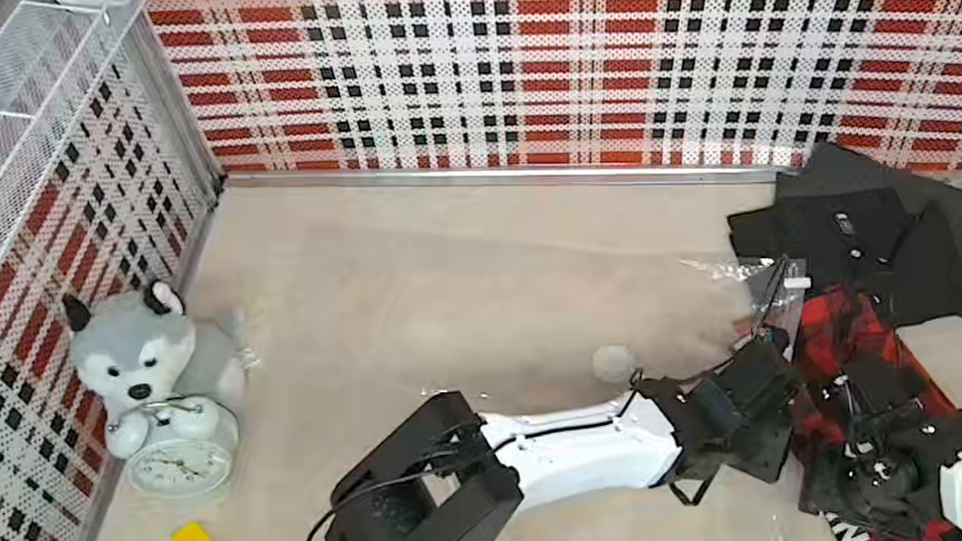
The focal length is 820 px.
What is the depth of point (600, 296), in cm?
111.1
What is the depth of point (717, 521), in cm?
89.2
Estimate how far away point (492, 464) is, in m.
0.528
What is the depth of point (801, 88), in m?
1.196
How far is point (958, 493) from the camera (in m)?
0.589
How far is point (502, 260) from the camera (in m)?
1.140
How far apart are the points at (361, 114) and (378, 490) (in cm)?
78.7
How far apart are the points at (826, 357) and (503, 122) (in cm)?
57.5
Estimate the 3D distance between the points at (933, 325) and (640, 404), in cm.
57.4
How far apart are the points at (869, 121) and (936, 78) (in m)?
0.111
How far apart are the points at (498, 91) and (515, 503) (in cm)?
78.1
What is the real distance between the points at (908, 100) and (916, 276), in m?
0.281
